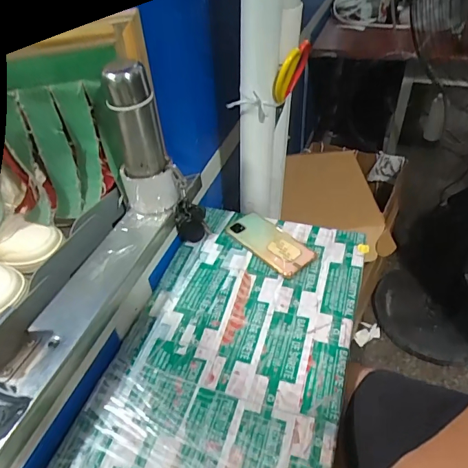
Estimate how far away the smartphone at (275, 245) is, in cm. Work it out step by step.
Opposite edges: (238, 219), (302, 268)
Actual size across the view ≈ 14.5 cm
Size in the image = √((302 - 238)² + (268 - 219)²) = 81 px
Focal length ≈ 410 px
Distance = focal length × actual size / size in the image = 410 × 14.5 / 81 = 73.4 cm
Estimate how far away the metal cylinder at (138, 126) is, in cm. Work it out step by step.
Opposite edges: (120, 60), (149, 177)
Actual size across the view ≈ 18.9 cm
Size in the image = √((149 - 120)² + (177 - 60)²) = 121 px
Distance = focal length × actual size / size in the image = 410 × 18.9 / 121 = 64.0 cm
